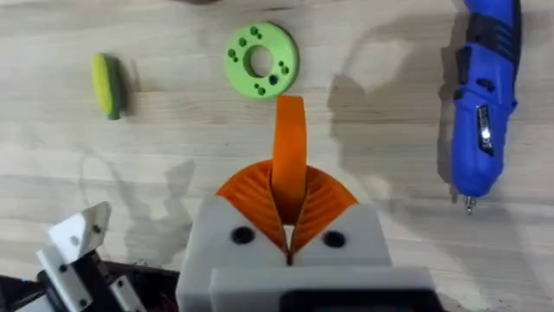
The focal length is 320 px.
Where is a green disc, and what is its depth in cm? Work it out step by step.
Position in the image: (264, 35)
Edges: (261, 22), (261, 98)
Size in pixels = 98 − 22 = 76 px
Actual size ≈ 8.5 cm
Distance from the camera = focal length × actual size / size in pixels = 320 × 8.5 / 76 = 35.8 cm
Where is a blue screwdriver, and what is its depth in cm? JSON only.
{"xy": [489, 55], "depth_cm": 29.3}
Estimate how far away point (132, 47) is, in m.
0.44
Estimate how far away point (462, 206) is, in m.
0.37
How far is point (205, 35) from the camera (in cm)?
40.3
